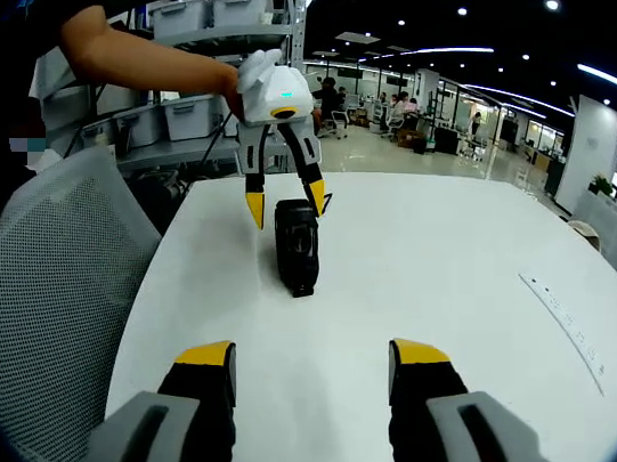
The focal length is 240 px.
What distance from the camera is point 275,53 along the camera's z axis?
19.4cm

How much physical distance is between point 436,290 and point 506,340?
0.401ft

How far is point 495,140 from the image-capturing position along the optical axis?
14.619 feet

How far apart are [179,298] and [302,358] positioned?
0.158 metres

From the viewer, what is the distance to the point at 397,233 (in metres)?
0.383

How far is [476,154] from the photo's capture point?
4.260 m

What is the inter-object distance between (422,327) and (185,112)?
1319 mm

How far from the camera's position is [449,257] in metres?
0.332

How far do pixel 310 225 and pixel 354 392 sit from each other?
0.563 feet

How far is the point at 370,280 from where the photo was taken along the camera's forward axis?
29.1 cm

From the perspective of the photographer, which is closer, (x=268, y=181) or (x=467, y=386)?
(x=467, y=386)

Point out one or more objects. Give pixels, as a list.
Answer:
- grey mesh chair (38, 291)

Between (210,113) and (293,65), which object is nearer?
(293,65)

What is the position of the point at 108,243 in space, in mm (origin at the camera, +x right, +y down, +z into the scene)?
(-278, 18, 250)

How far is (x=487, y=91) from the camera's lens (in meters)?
4.211

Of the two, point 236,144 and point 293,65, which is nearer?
point 293,65

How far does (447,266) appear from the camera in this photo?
314 millimetres

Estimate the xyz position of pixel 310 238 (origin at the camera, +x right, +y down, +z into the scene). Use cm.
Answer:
(0.2, 0.8, 25.5)
